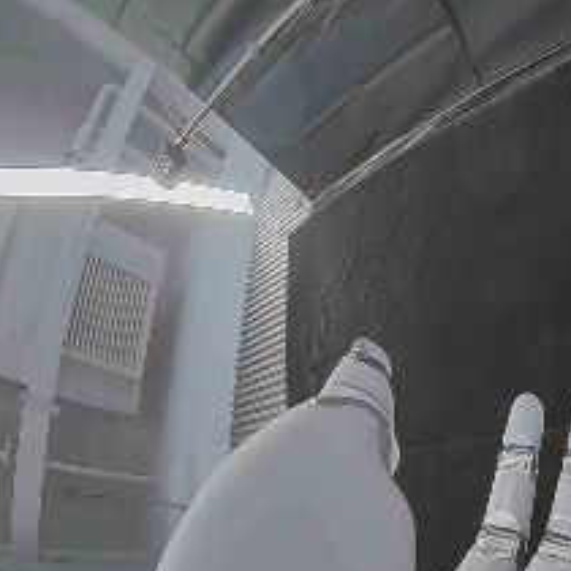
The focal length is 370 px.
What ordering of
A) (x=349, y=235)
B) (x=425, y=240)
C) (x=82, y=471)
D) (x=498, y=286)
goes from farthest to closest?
(x=82, y=471)
(x=349, y=235)
(x=425, y=240)
(x=498, y=286)

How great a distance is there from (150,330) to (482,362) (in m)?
2.018

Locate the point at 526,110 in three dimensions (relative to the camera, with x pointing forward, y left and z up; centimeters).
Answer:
(83.8, -59.1, 41.7)

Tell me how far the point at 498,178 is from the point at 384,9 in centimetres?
53.4

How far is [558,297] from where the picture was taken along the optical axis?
0.640 metres

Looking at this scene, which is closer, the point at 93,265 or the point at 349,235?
the point at 349,235

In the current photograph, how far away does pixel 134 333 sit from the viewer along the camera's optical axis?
2257 millimetres

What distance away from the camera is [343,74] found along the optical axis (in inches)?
48.16

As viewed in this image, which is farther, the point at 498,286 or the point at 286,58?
the point at 286,58

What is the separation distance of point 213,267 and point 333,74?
1398mm

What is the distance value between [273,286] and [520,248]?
4.128 feet

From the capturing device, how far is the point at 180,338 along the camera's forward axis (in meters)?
2.340

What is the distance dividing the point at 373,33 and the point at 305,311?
2.814 feet

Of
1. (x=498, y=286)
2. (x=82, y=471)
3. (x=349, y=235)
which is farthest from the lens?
(x=82, y=471)

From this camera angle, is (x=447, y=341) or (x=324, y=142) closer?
(x=447, y=341)

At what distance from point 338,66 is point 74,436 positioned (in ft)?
6.391

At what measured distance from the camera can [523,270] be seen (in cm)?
73.3

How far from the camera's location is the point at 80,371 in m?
2.024

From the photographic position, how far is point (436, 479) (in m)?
0.791

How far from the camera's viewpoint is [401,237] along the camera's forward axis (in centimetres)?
113.4

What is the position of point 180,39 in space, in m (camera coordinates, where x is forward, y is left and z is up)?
(1.109, 0.343, 0.600)

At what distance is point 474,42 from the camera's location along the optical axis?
1.000 metres

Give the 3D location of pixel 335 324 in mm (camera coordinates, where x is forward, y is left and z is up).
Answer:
(1321, -176, -110)
